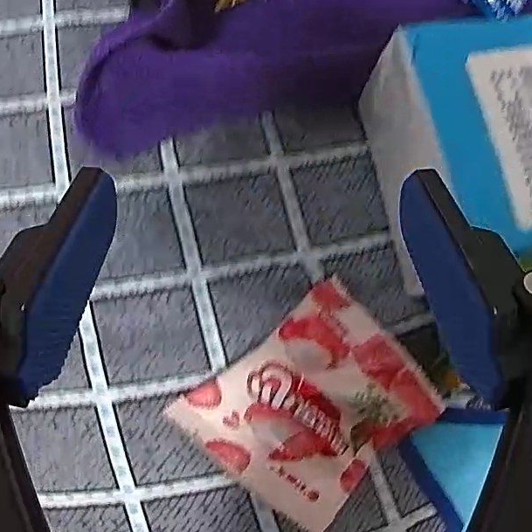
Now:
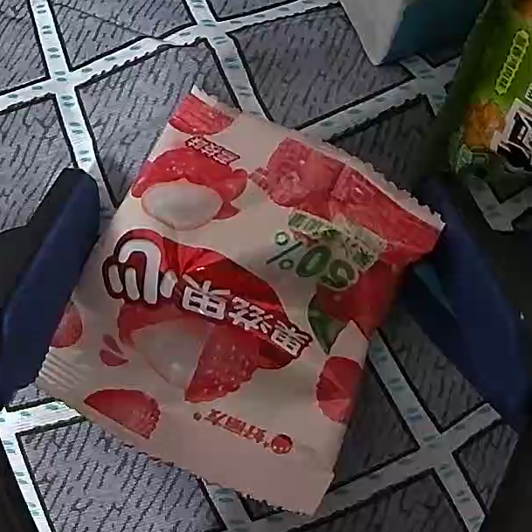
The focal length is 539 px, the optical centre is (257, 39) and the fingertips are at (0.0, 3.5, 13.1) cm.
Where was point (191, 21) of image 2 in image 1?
[294, 246]
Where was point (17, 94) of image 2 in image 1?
[162, 279]
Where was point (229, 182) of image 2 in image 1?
[338, 349]
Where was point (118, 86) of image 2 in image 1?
[238, 288]
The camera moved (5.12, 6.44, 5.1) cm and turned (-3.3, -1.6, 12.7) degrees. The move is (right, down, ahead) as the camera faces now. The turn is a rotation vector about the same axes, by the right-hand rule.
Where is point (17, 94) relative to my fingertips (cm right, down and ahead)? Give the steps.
Match in image 1: (162, 279)
Lens distortion: large, but it mostly cancels out here
Corrected for the turn = (162, 279) rotated by (3.3, 1.6, -12.7) degrees = (230, 255)
Parallax in x = 230 − 17 = 213 px
Pixels from centre = 230 − 257 = -27 px
Depth = (focal length × move right − pixels from centre × move ahead) / parallax = (539 × 5.12 − (-27) × 5.1) / 213 = (2759.68 − (-137.7)) / 213 = 2897.38 / 213 = 13.6 cm
Right of the camera ≈ -6.5 cm
Down from the camera ≈ 1.5 cm
From the fingertips = (right, down, depth) − fingertips = (-6.5, 1.5, 13.6) − (0.0, 3.5, 13.1) = (-6.5, -2.0, 0.5) cm
Is that point where the fingertips would close? no
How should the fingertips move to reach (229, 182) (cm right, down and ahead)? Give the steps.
Match in image 1: (338, 349)
Lens distortion: too large to triangulate
Estimated depth ≈ 10.0 cm
Right of the camera = (x − centre x) × depth / focal length = (229 − 257) × 10.0 / 539 = -0.5 cm
Down from the camera = (y − centre y) × depth / focal length = (182 − 39) × 10.0 / 539 = 2.7 cm
From the fingertips = (right, down, depth) − fingertips = (-0.5, 2.7, 10.0) − (0.0, 3.5, 13.1) = (-0.5, -0.8, -3.1) cm
Is that point where the fingertips would close? maybe
